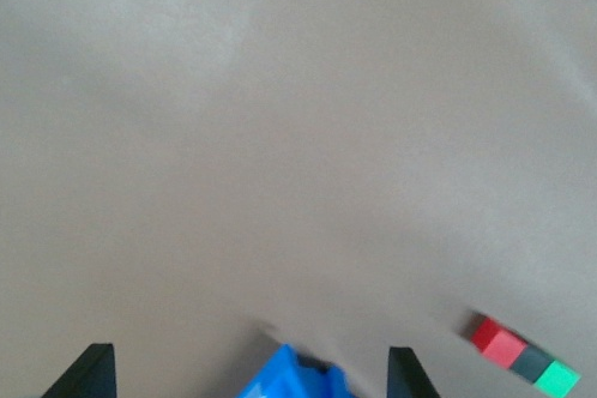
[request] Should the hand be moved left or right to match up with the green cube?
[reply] right
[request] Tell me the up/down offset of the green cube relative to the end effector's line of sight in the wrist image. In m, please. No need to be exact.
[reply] down: 0.14
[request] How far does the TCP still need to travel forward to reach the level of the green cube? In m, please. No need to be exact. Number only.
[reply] 0.29
